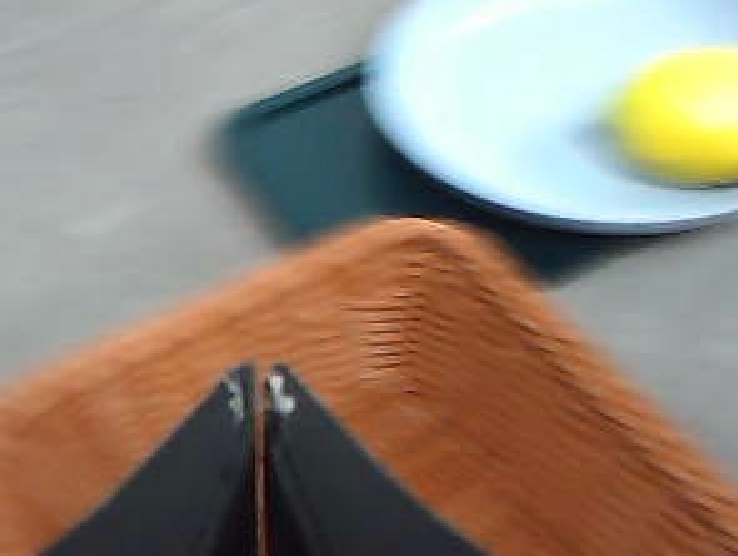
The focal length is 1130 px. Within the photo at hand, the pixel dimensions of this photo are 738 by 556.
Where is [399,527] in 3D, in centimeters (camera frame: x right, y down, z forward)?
(0.2, 2.0, 9.4)

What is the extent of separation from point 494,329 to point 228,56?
266 mm

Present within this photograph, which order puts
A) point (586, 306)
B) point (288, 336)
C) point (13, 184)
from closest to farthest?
point (288, 336), point (586, 306), point (13, 184)

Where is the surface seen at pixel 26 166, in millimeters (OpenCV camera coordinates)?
(-167, -54, 540)

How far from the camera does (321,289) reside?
0.404 m

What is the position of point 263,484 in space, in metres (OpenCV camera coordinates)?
(-0.011, 0.021, 0.115)

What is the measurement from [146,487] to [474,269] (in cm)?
31.1

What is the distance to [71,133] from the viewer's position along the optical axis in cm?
55.5

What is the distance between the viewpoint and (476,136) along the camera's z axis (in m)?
0.542

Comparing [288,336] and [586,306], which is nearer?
[288,336]

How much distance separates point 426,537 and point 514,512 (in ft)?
1.058

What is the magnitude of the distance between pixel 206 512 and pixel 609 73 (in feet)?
1.673

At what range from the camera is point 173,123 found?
560mm

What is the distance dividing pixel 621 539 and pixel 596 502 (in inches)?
0.52

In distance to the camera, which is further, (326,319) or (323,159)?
(323,159)

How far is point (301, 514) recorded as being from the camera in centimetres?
9.7

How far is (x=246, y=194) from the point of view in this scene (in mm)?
525

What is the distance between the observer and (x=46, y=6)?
0.633 m

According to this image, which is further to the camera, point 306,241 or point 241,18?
point 241,18

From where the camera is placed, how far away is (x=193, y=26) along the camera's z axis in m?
0.618

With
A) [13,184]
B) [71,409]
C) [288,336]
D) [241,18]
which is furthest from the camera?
[241,18]

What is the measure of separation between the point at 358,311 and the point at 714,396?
138 millimetres

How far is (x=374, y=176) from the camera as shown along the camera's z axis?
1.735 feet
